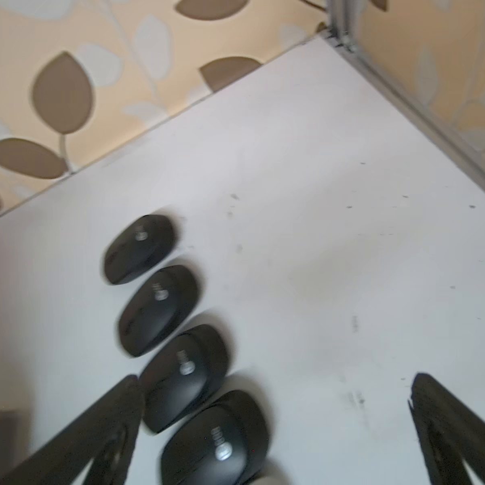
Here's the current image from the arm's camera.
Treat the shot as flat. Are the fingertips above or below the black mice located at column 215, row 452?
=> Above
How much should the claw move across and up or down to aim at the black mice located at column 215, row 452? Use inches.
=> Left: 1.7 inches, down: 5.4 inches
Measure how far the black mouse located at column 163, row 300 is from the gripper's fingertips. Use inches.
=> 8.0 inches
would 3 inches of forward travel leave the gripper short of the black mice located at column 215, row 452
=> No
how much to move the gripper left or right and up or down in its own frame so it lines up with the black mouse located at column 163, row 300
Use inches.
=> Left: 4.3 inches, down: 3.3 inches
